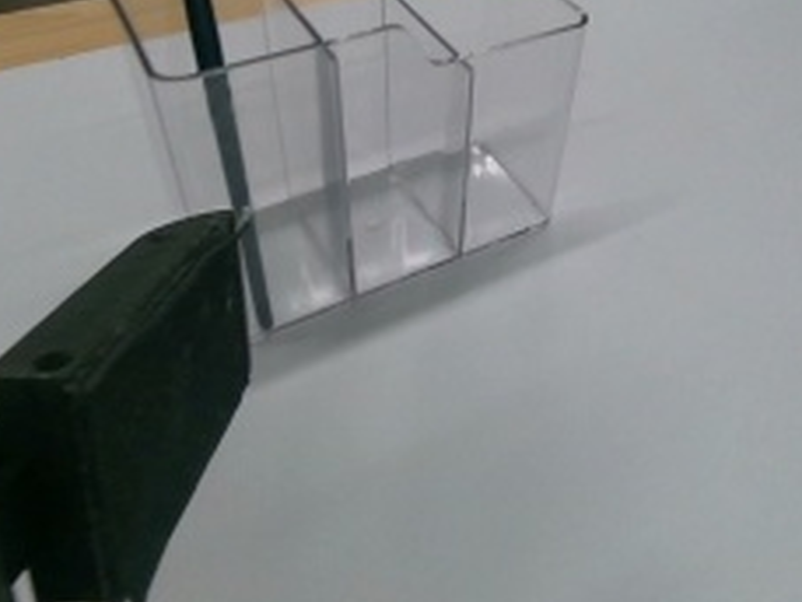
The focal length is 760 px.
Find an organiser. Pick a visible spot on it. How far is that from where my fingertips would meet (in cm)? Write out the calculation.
Where the fingertips would meet: at (535, 250), depth ≈ 11.2 cm
Organiser: at (379, 106), depth ≈ 20.8 cm
Ahead = object depth - fingertip depth = 20.8 - 11.2 = 9.6 cm
Right of the fingertips ≈ -3.3 cm
Down from the fingertips ≈ -3.4 cm
Distance = sqrt(ahead^2 + right^2 + down^2) = sqrt(9.6^2 + (-3.3)^2 + (-3.4)^2) = 10.7 cm
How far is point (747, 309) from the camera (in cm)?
26.2
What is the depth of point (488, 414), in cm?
22.6
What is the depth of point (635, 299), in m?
0.263
